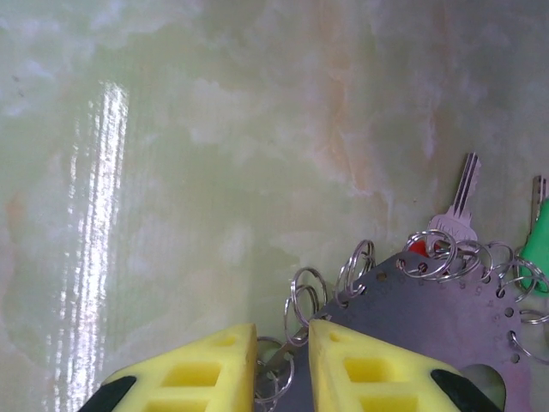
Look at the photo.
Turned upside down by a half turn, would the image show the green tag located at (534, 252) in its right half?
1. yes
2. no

2

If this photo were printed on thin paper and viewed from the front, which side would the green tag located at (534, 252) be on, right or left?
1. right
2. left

1

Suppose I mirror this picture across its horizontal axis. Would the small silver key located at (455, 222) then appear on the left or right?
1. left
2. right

2

